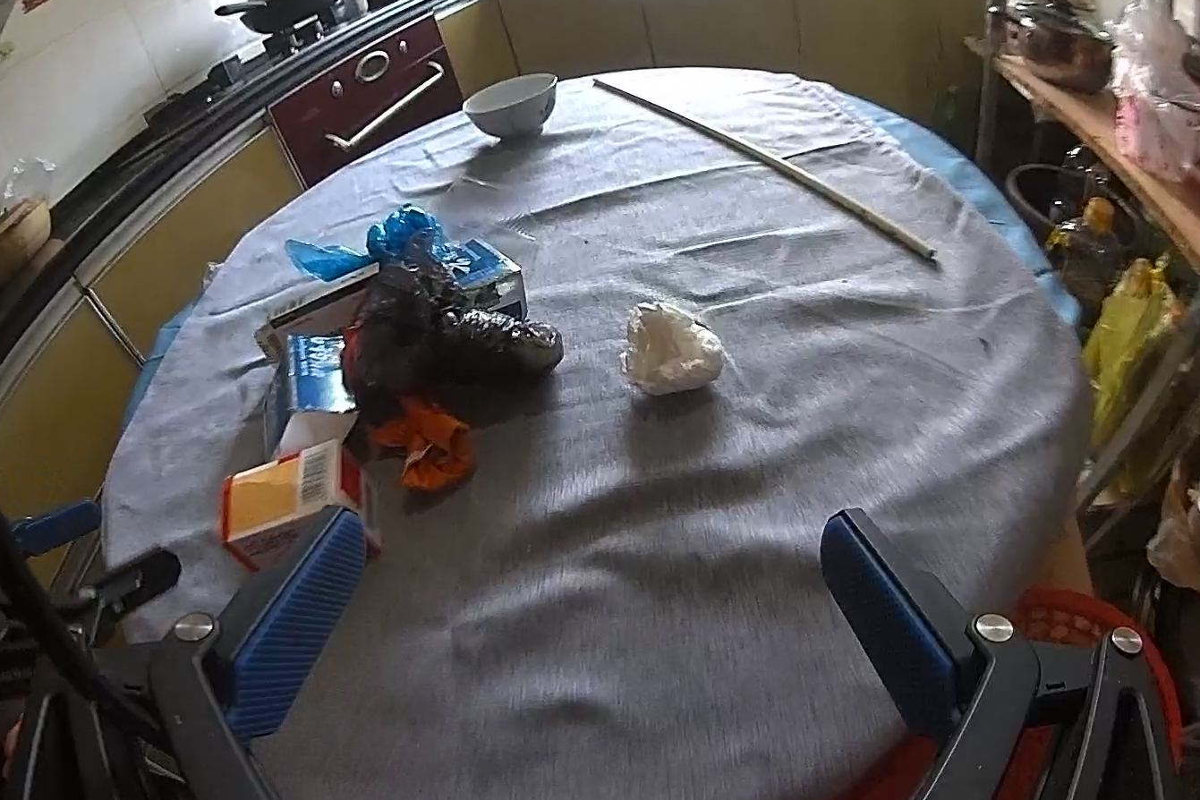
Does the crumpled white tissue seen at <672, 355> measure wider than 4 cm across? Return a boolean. true
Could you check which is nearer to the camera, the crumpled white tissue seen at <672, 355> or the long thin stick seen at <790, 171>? the crumpled white tissue
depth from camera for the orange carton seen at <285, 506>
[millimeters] about 241 mm
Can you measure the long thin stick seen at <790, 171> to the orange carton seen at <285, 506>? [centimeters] about 44.4 cm
